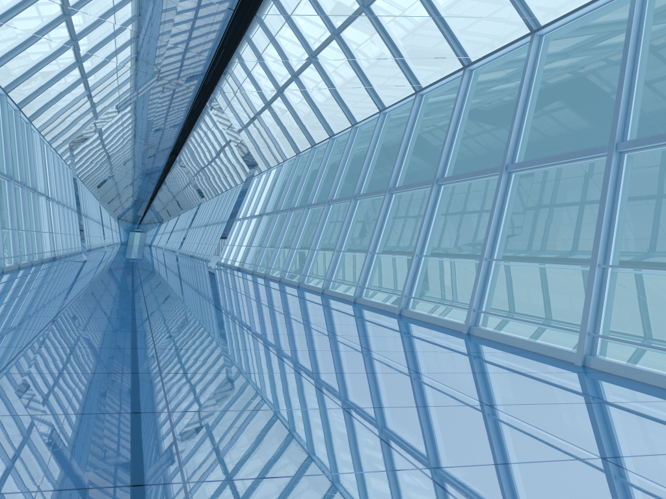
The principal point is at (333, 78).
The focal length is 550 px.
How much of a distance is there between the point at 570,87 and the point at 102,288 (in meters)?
46.6

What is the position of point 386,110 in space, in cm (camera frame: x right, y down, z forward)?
(136, 82, 1400)

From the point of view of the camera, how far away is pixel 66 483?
2043mm

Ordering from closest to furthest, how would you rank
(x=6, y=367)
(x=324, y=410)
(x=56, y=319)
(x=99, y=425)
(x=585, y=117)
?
(x=99, y=425) → (x=324, y=410) → (x=6, y=367) → (x=56, y=319) → (x=585, y=117)

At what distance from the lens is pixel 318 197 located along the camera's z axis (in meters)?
32.8

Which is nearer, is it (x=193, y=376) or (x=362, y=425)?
(x=362, y=425)

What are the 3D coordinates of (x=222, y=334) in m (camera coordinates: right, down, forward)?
(-1.14, 2.66, 5.70)

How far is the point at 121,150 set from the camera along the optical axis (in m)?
19.5

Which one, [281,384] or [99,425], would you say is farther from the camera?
[281,384]

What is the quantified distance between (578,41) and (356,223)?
31237mm

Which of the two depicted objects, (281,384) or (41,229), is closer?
(281,384)

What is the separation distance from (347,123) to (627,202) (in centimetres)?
4117

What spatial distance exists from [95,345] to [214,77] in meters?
5.51

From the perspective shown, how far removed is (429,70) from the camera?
10541 mm

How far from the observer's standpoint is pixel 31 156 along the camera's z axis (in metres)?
18.5

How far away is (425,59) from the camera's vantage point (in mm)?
9688

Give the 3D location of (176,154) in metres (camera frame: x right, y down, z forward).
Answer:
(-5.16, 2.54, 18.17)

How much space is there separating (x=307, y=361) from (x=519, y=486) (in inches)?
103

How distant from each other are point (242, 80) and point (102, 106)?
5611 millimetres

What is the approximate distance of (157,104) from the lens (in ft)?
39.0

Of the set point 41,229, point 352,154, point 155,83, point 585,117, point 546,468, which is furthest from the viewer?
point 585,117

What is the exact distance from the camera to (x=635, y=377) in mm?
4769

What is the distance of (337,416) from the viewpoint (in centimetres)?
311
